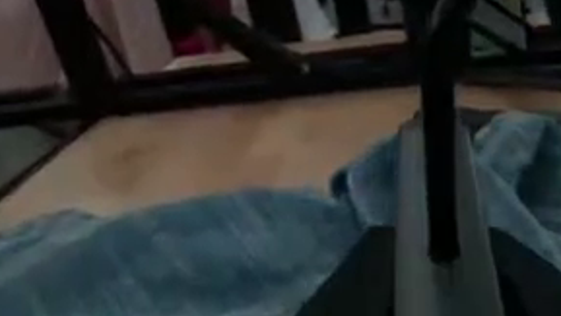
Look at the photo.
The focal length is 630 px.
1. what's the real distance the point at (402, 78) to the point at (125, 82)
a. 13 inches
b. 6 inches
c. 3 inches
a. 13 inches
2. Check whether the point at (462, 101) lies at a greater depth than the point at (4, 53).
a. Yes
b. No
b. No
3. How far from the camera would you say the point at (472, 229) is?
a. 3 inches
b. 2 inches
a. 3 inches
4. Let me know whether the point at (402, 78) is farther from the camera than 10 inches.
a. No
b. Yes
b. Yes
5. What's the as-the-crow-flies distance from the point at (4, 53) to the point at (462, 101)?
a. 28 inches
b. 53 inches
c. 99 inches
c. 99 inches
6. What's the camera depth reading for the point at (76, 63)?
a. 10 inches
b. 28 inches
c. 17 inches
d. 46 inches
b. 28 inches
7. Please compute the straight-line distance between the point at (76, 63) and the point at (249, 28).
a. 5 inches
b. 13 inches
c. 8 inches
c. 8 inches
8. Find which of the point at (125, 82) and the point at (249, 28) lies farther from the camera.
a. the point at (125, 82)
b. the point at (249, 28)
a. the point at (125, 82)
